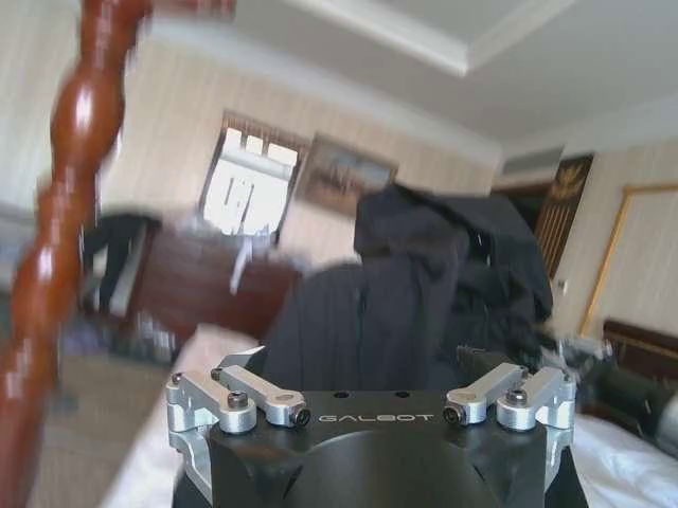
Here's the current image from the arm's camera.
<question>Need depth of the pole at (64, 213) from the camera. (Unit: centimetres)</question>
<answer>54.6</answer>
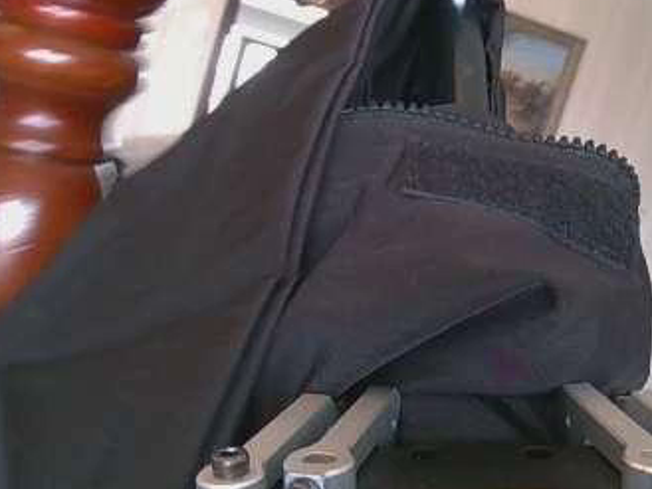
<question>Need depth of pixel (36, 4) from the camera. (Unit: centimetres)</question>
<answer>33.4</answer>
